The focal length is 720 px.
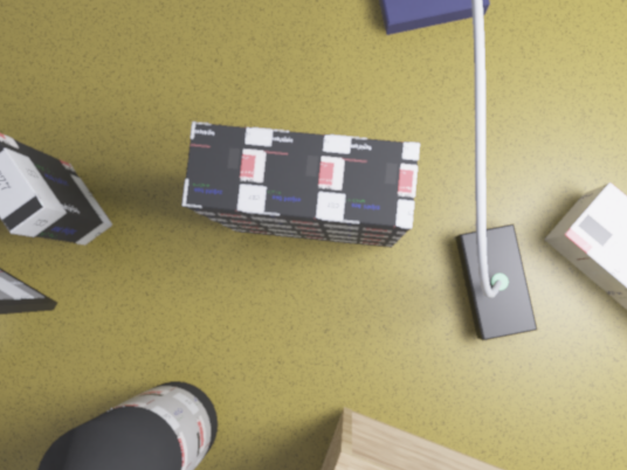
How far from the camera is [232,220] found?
23.54 inches

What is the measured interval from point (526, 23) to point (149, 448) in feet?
1.838

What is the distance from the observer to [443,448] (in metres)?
0.718

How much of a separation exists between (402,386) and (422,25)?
37.5cm

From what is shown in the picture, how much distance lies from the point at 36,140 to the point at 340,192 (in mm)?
422

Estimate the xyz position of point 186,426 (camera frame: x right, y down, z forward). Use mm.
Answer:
(-109, 165, 622)

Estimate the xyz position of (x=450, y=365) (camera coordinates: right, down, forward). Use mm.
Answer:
(140, 132, 732)

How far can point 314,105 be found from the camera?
75.9 cm

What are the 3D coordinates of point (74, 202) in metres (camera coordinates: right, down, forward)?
(-0.227, -0.031, 0.682)

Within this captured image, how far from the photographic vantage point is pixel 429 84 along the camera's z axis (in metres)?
0.754

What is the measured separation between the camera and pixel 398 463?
0.719 meters

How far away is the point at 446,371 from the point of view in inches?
28.81

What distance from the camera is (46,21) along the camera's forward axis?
2.562 ft

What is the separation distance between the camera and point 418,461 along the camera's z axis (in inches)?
28.29

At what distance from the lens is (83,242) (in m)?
0.750
